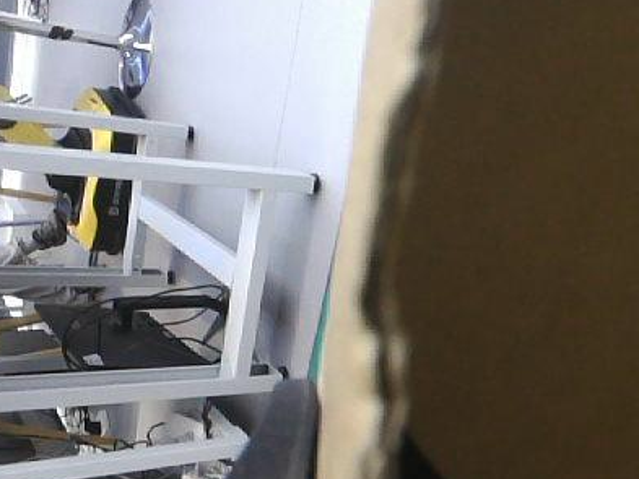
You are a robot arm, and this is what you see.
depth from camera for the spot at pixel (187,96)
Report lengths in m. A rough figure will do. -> The estimated depth of the spot at pixel (187,96) from the camera is 3.2 m.
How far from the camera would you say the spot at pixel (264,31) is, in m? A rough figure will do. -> The spot at pixel (264,31) appears at a camera distance of 2.6 m.
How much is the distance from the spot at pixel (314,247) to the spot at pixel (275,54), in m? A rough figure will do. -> The straight-line distance between the spot at pixel (314,247) and the spot at pixel (275,54) is 0.7 m.
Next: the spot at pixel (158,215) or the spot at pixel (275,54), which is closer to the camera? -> Depth-wise, of the spot at pixel (158,215) and the spot at pixel (275,54), the nearer is the spot at pixel (275,54).
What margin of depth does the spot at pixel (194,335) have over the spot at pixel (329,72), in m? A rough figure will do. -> Relative to the spot at pixel (329,72), the spot at pixel (194,335) is further back by 0.5 m.
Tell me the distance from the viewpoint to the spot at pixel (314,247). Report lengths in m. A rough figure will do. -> Relative to the camera, the spot at pixel (314,247) sits at a depth of 2.3 m.
